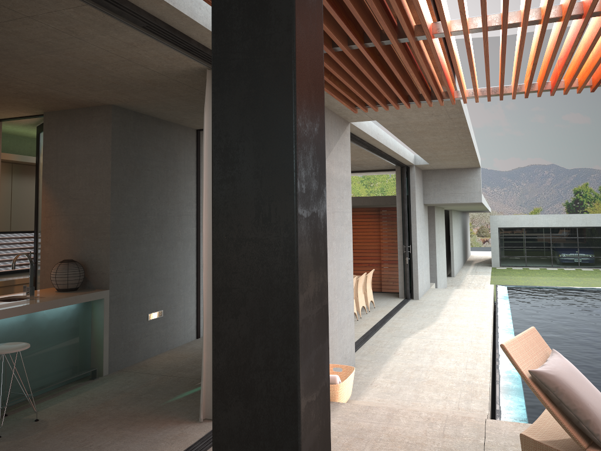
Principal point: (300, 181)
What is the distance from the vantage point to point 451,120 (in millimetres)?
7071

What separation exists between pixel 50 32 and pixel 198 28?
1.03 m

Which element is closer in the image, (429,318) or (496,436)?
(496,436)

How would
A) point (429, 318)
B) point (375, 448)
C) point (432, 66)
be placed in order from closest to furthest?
point (375, 448) → point (432, 66) → point (429, 318)

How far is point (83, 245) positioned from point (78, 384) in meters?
1.46

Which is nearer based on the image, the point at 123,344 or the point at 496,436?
the point at 496,436

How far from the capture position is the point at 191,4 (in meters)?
3.41

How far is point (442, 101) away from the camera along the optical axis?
200 inches

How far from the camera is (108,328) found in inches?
221

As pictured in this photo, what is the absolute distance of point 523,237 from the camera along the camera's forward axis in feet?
90.7

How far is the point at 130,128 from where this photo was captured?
6.09m

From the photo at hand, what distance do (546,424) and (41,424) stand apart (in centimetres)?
383

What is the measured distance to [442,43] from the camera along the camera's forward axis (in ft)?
13.0

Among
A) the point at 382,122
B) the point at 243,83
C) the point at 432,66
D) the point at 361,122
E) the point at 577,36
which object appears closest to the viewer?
the point at 243,83

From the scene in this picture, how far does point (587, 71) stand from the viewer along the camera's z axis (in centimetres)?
426

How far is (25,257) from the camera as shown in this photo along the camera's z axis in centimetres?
797

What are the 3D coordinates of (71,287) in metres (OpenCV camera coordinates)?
(-2.45, 1.13, 5.55)

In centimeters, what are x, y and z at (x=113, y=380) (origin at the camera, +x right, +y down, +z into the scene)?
(-194, 206, 538)

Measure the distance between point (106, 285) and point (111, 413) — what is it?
5.20 ft

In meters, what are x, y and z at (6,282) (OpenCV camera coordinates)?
(-3.84, 1.31, 6.76)

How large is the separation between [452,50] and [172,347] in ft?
16.9

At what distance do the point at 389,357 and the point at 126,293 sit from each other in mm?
3734

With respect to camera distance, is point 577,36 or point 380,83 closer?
point 577,36
